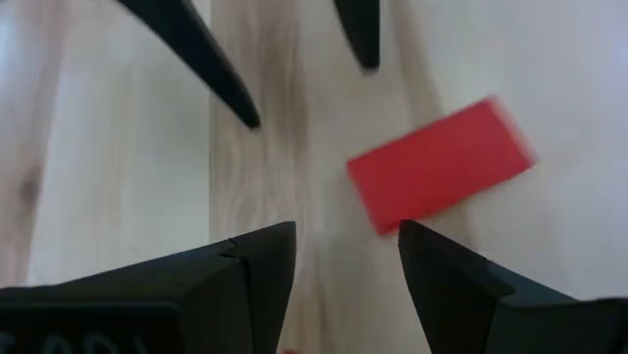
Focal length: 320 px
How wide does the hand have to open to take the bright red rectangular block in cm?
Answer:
2.9 cm
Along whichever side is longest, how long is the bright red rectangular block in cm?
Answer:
6.0 cm
